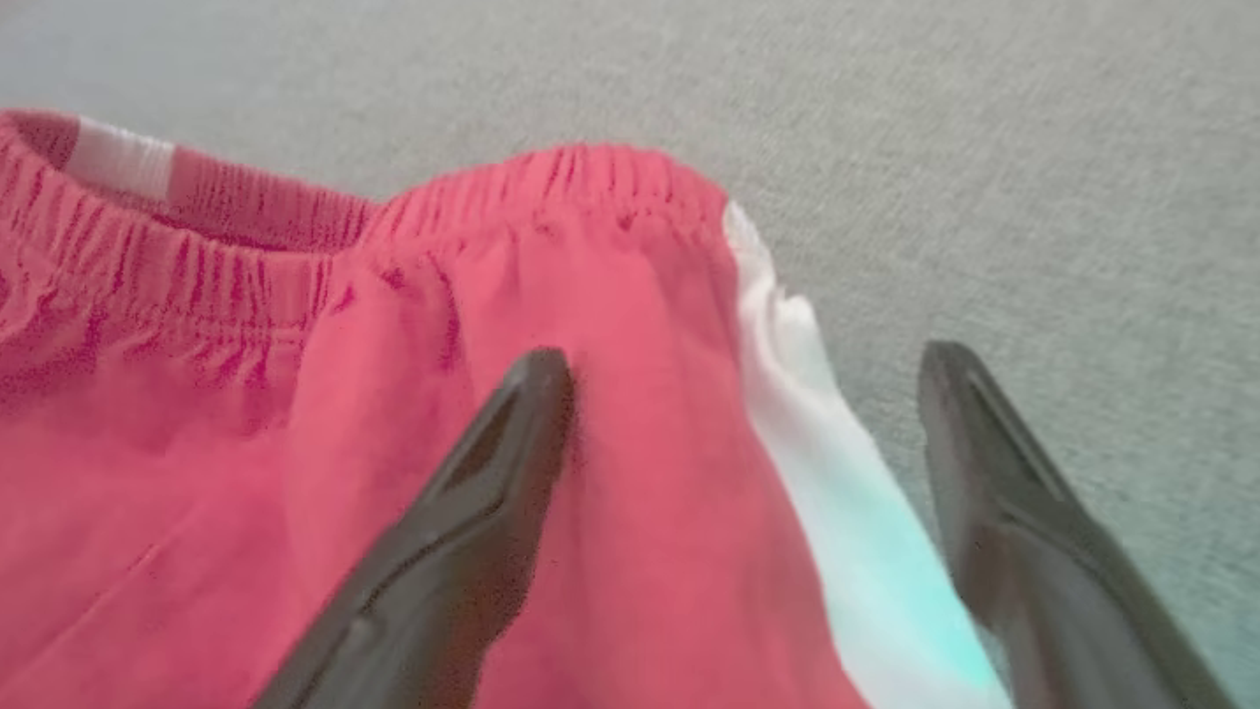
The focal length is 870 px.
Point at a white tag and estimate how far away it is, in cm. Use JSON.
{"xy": [122, 160], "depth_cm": 16.2}
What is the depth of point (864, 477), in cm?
11.2
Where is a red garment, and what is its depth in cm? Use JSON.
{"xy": [131, 398], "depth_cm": 14.6}
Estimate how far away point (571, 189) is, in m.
0.126
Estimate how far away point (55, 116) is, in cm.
16.2
